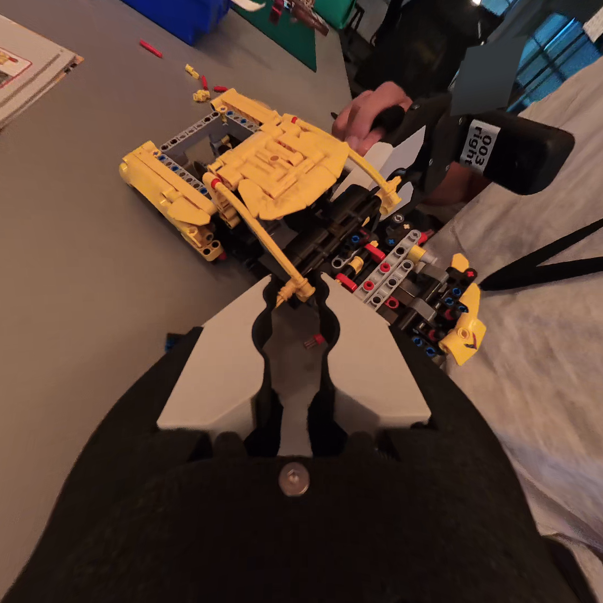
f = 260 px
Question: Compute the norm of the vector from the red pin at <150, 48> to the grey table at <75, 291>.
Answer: 330 millimeters

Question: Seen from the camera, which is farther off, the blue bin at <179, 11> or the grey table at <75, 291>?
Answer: That would be the blue bin.

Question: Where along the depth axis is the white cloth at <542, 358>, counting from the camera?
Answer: Maybe 207 millimeters.

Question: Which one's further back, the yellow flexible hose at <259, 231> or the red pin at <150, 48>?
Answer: It's the red pin.

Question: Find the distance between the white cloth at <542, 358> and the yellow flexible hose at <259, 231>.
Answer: Looks like 240 millimeters.

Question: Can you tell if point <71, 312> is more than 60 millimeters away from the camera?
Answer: yep

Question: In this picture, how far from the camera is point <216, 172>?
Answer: The camera is 134 millimeters from point <216, 172>.

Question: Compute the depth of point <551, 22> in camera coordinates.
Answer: Roughly 3963 millimeters.

